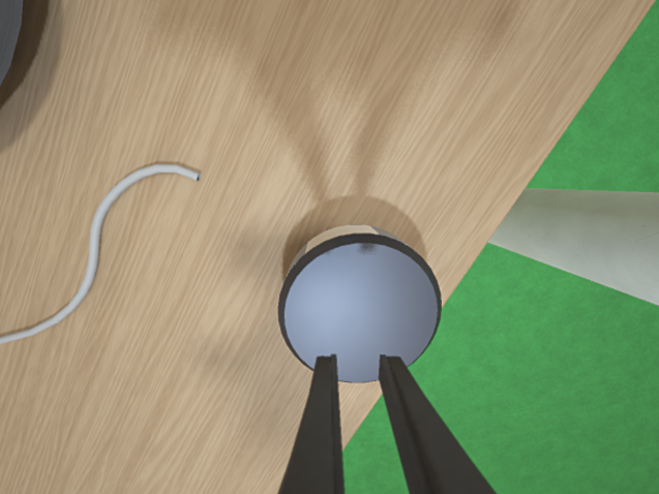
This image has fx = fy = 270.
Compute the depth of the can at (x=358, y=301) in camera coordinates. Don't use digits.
thirteen centimetres

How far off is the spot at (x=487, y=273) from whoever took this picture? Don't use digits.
ninety-four centimetres

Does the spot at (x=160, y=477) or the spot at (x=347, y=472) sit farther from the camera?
the spot at (x=347, y=472)

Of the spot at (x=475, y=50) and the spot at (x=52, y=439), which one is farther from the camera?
the spot at (x=52, y=439)

